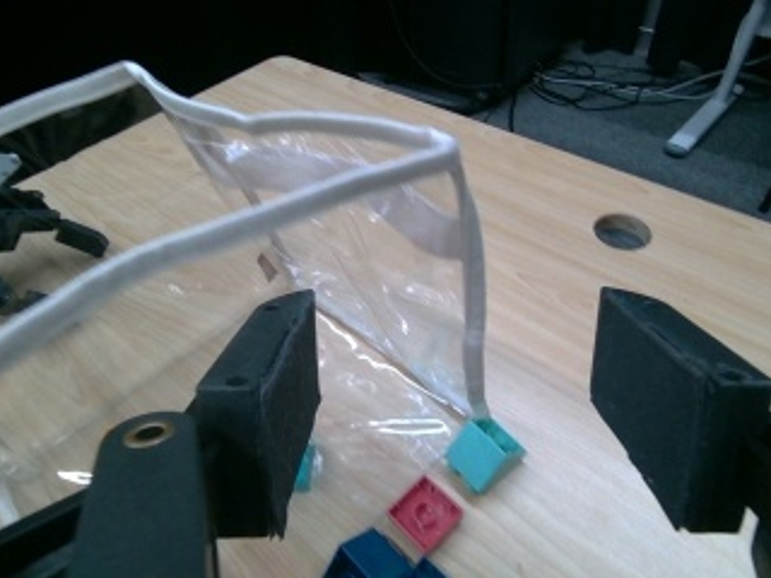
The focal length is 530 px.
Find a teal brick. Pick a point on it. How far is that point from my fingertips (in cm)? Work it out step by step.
Where the fingertips would meet: pixel (452, 319), depth ≈ 11.2 cm
Teal brick: pixel (485, 456), depth ≈ 30.1 cm
Ahead = object depth − fingertip depth = 30.1 − 11.2 = 18.9 cm
Right of the fingertips ≈ 3.4 cm
Down from the fingertips ≈ 9.0 cm
Straight-line distance = √(ahead² + right² + down²) = √(18.9² + 3.4² + 9.0²) = 21.2 cm
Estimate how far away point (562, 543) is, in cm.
29.1
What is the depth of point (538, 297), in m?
0.413
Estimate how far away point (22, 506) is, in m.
0.318
